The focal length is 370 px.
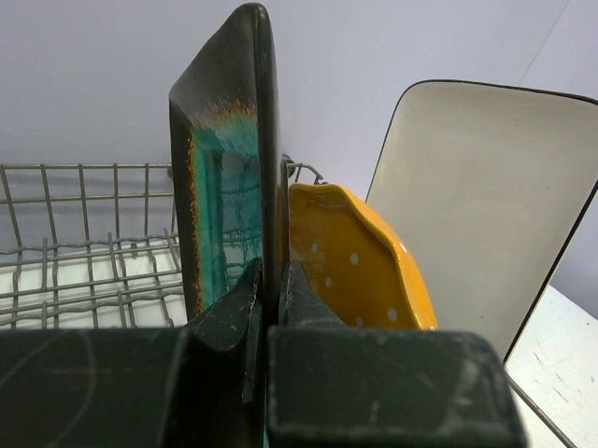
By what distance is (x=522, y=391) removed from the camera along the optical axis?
35.4 centimetres

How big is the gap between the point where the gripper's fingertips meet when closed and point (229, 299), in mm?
51

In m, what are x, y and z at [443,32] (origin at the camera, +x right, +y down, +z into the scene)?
(0.187, -0.242, 0.449)

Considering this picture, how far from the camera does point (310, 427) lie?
0.029m

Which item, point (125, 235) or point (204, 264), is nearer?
point (204, 264)

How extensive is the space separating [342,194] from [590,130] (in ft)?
0.435

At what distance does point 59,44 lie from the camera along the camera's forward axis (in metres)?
0.276

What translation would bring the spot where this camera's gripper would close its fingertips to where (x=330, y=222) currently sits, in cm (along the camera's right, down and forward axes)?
(2.8, -2.0, 7.1)

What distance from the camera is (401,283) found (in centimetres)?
16.9

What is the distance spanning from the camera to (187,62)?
1.085ft

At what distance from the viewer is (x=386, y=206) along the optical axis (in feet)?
1.006

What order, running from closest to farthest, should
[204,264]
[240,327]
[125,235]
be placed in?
[240,327]
[204,264]
[125,235]

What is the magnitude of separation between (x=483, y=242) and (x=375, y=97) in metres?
0.285

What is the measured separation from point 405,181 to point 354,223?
0.370 ft

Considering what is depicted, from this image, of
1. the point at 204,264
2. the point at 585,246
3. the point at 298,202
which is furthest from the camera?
the point at 585,246

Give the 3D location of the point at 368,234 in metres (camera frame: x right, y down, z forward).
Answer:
(0.040, 0.004, 0.190)

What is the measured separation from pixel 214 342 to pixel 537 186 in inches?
8.56

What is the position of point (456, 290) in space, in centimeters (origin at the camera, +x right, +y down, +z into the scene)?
(11.4, 4.4, 25.4)

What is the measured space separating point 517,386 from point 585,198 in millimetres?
245

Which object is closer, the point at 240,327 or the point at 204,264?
the point at 240,327

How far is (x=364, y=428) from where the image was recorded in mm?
29

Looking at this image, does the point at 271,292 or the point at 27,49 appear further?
the point at 27,49

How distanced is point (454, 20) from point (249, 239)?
451 mm

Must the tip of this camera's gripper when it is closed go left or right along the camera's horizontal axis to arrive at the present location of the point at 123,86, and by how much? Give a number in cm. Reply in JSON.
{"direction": "left", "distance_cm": 14.1}

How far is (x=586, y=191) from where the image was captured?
0.190 meters

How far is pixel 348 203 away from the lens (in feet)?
0.655

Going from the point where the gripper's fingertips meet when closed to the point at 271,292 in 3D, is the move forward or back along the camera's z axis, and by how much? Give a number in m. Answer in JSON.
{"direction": "back", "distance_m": 0.040}
